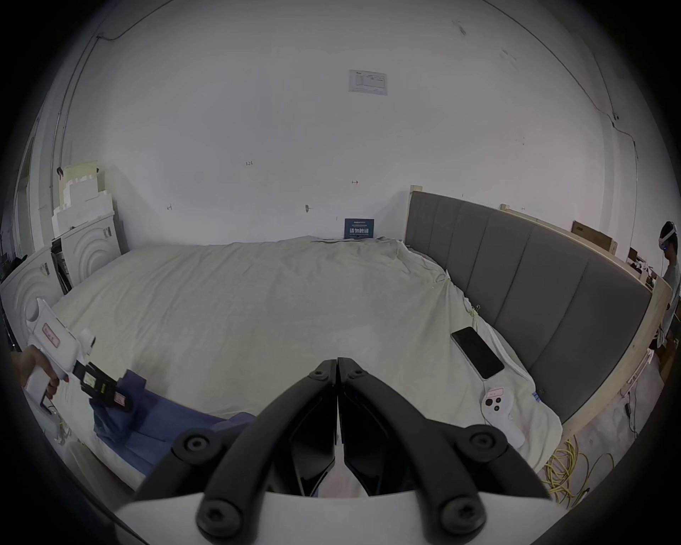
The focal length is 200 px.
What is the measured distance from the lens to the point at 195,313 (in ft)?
1.584

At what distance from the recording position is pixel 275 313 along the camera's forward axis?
51.6 cm

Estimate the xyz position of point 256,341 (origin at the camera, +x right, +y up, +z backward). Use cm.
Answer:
(-19.5, -15.9, -42.5)

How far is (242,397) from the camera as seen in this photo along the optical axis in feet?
0.969

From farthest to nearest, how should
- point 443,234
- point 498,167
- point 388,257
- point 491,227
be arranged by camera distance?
point 498,167
point 388,257
point 443,234
point 491,227

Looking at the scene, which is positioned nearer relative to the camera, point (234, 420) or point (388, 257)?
point (234, 420)

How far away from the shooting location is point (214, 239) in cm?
113.7

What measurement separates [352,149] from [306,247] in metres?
0.613

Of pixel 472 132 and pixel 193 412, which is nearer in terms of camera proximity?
pixel 193 412

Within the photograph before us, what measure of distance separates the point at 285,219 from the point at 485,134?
149.6 centimetres

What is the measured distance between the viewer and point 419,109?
0.887 meters

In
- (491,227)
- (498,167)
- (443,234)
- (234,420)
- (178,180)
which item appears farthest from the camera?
(498,167)

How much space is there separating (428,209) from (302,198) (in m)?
0.686

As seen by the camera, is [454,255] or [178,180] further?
[178,180]

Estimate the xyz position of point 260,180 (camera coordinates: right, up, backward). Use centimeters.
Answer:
(-46.0, 53.3, -102.0)

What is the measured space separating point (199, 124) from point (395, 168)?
4.078ft

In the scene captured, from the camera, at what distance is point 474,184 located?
3.638 feet

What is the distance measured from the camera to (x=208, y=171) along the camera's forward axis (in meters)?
0.949

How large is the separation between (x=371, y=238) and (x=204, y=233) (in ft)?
3.528

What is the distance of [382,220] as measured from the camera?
1.187 meters

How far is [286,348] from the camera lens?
41.5 cm

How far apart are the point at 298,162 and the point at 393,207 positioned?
2.040 feet

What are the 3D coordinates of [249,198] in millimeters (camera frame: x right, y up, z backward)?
(-540, 437, -1059)
